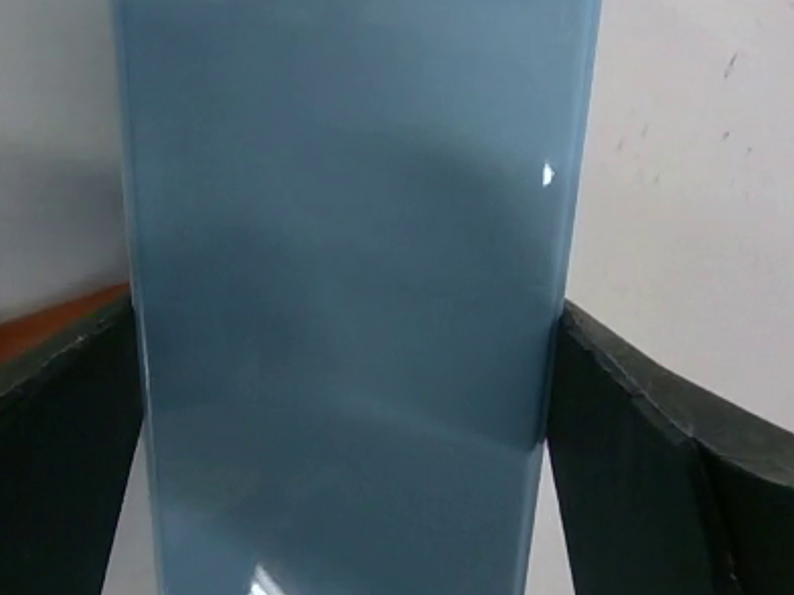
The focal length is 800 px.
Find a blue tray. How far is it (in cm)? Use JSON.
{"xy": [353, 13], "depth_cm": 11.3}
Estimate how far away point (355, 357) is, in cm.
13.0
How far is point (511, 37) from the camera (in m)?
0.115
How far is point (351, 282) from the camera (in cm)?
12.6
